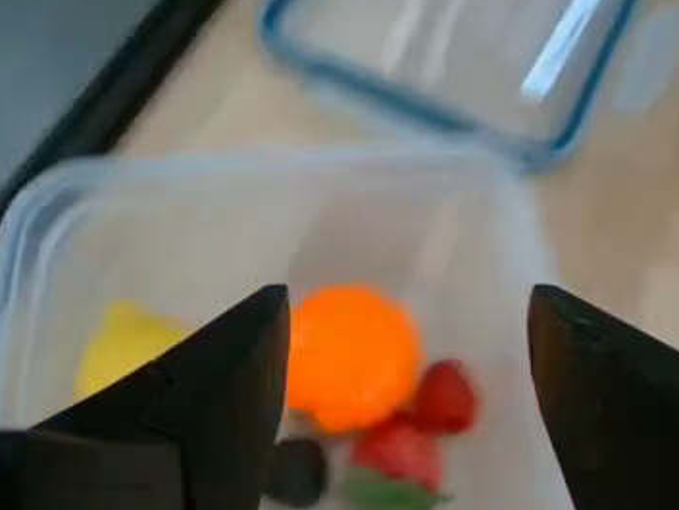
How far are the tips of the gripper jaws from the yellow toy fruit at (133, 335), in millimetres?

The yellow toy fruit at (133, 335) lies roughly 132 millimetres from the fingertips.

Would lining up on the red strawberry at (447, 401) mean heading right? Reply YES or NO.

YES

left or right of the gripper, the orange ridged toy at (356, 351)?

The orange ridged toy at (356, 351) lies to the gripper's left.

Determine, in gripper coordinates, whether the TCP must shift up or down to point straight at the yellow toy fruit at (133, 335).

In the gripper's own frame, the vertical direction toward the yellow toy fruit at (133, 335) is down.

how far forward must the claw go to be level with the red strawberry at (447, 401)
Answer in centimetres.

Measured along the approach axis, the fingertips are short of the red strawberry at (447, 401) by 8.4 centimetres.

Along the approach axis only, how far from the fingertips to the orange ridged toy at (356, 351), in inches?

The forward distance from the fingertips along the gripper's axis to the orange ridged toy at (356, 351) is 3.2 inches.

